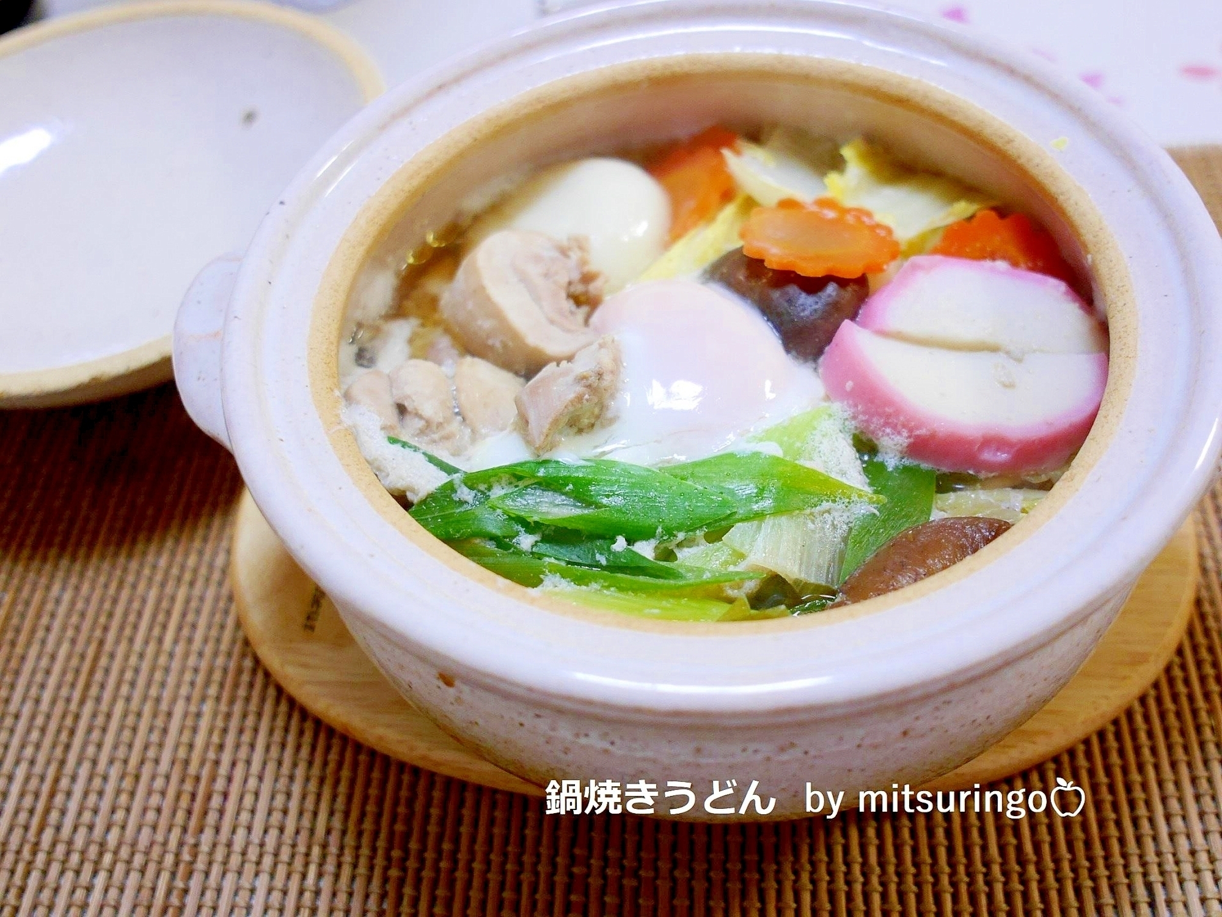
Input: How long is the carrot piece seen at (819, 238) in actual size, in inches? Answer in a sentence.
Output: Judging from the image, the carrot piece seen at (819, 238) is about 1.3 in long.
Input: How long is the wooden trivet in actual size, in inches? Answer in a sentence.
Output: Judging from the image, the wooden trivet is about 7.4 in long.
Input: For this photo, is the chicken piece seen at (522, 299) or the shiitake mushroom seen at (920, 554) closer to the camera? Answer in a sentence.
Output: In this photo, of the chicken piece seen at (522, 299) and the shiitake mushroom seen at (920, 554), the one closer to the camera is the shiitake mushroom.
Input: how far away is the chicken piece seen at (522, 299) from the shiitake mushroom seen at (920, 554)
[inches] Answer in a sentence.
Output: The straight-line distance between the shiitake mushroom seen at (920, 554) and the chicken piece seen at (522, 299) is 4.0 in.
Input: Determine the physical width of the chicken piece seen at (522, 299). [inches] Answer in a sentence.
Output: To grasp the chicken piece seen at (522, 299), the gripper must open about 1.4 in.
